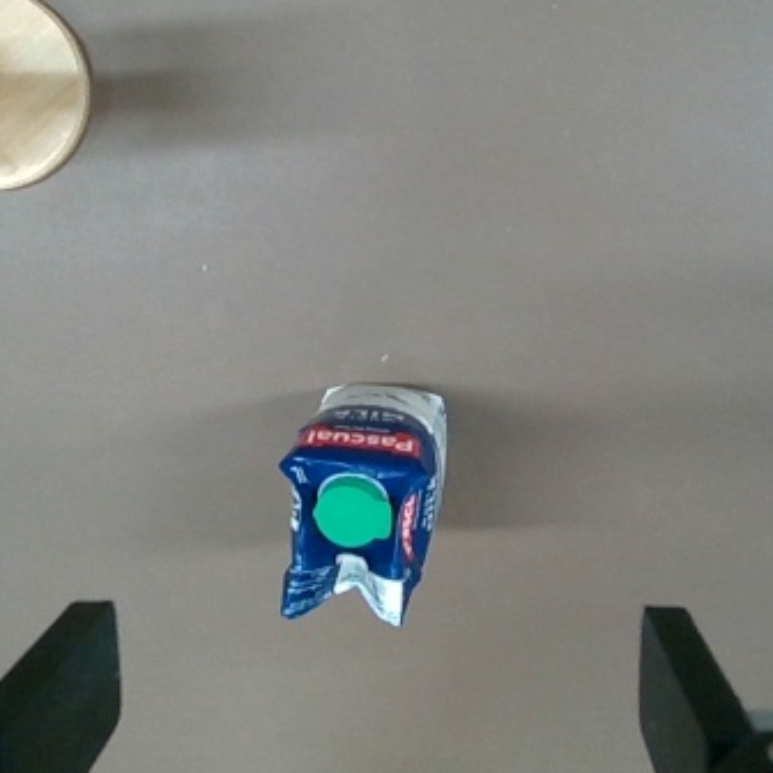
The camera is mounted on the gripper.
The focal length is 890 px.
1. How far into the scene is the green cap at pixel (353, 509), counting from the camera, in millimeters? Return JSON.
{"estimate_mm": 395}
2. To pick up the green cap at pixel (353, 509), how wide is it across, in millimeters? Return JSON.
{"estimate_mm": 35}
